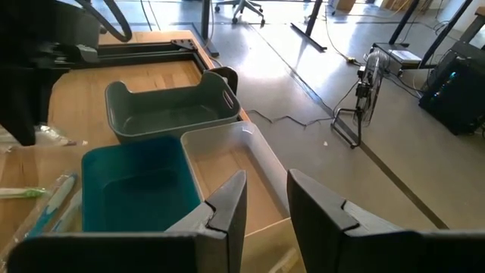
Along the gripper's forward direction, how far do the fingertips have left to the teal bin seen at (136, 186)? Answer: 22.5 cm
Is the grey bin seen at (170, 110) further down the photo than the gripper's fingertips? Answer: No
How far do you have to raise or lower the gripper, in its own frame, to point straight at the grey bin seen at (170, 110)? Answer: Down: 6.9 cm
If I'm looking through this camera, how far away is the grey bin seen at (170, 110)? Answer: 49.2 cm
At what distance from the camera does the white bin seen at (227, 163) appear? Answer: 42.7 cm
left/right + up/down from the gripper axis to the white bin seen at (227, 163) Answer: Left: 4.5 cm, down: 13.9 cm
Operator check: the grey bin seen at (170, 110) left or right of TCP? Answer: Left
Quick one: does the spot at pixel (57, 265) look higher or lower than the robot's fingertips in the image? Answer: Lower
